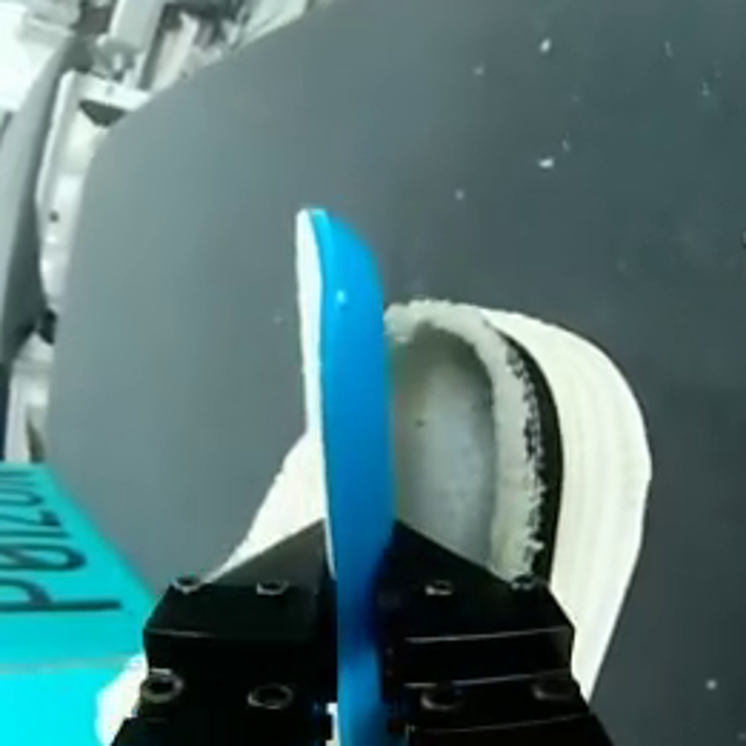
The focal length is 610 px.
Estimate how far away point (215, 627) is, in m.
0.077
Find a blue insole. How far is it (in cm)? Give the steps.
Pixel: (338, 387)
Edges: (324, 500), (392, 494)
Size in the image = √((392 − 324)² + (500 − 494)²) = 68 px
Real size ≈ 1.1 cm
Distance from the camera = focal length × real size ÷ size in the image = 610 × 1.1 ÷ 68 = 9.9 cm
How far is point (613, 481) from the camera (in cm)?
12.7
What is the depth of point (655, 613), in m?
0.124
